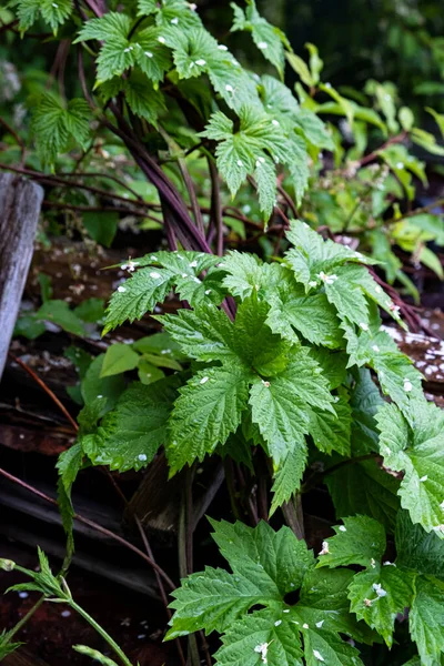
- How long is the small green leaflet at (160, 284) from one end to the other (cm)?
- 7.0 centimetres.
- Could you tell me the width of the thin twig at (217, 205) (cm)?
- 0.7 centimetres.
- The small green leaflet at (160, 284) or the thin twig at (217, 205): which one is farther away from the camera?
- The thin twig.
